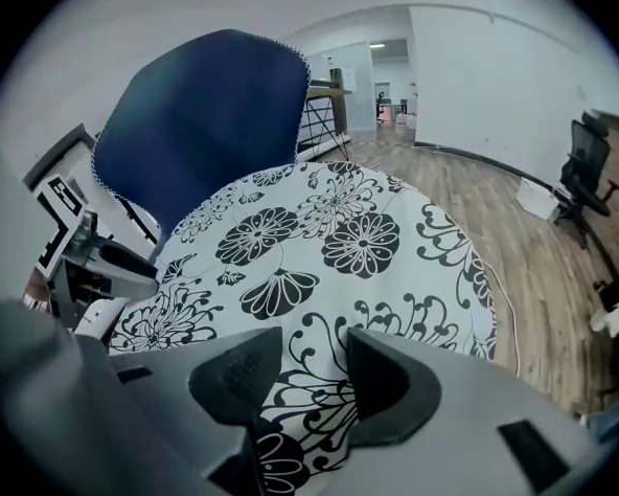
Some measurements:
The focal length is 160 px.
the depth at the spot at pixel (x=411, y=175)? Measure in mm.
1230 mm.
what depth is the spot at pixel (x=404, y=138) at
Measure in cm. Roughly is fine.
245 cm.
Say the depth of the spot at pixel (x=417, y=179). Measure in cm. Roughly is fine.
116 cm.
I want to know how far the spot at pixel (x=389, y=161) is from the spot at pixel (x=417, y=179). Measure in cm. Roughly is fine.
54 cm.
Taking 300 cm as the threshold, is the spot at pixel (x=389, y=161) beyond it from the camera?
No.
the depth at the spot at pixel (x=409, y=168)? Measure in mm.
1337 mm.
